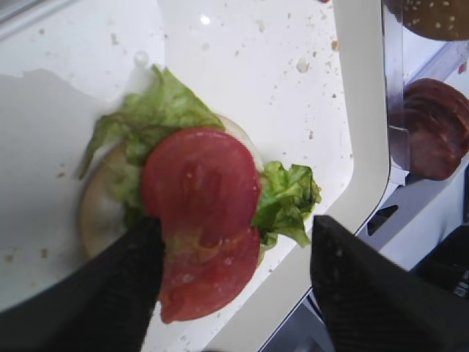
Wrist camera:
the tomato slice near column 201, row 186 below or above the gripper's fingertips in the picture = above
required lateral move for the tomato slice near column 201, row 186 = left
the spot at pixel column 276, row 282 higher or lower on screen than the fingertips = lower
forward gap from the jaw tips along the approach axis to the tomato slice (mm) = 19
